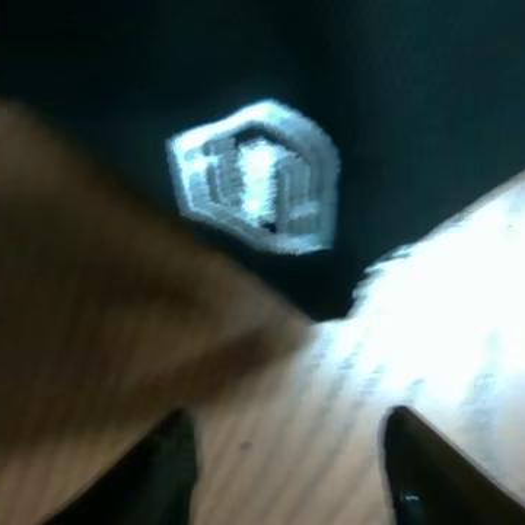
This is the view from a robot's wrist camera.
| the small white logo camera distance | 10.7 centimetres |
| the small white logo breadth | 3.8 centimetres |
